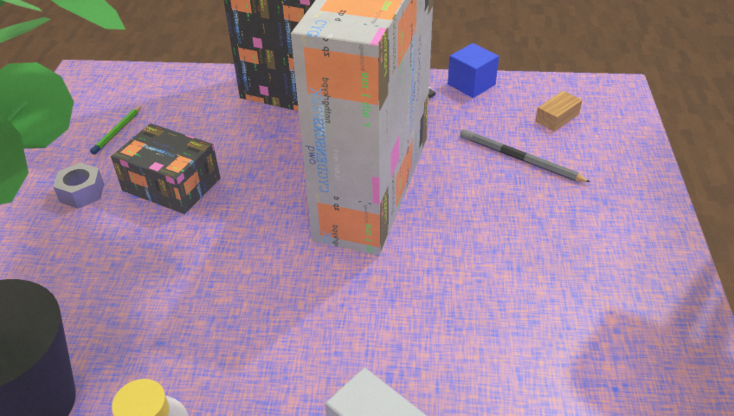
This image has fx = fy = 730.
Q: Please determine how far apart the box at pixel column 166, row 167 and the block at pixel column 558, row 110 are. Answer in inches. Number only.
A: 15.7
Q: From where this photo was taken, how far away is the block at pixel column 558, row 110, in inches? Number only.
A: 29.7
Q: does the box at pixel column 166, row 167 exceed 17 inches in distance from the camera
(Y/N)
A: Y
